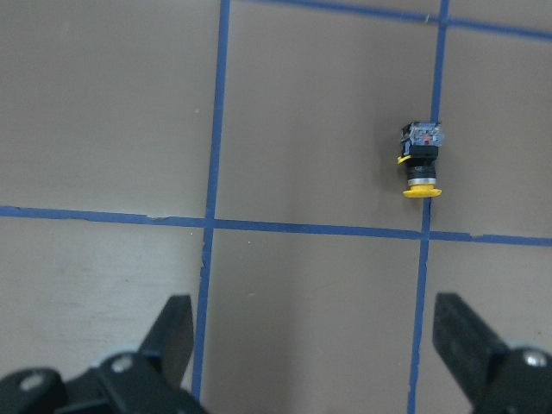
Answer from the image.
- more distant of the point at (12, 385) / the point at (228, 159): the point at (228, 159)
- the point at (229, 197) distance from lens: 420 mm
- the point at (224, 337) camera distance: 416 mm
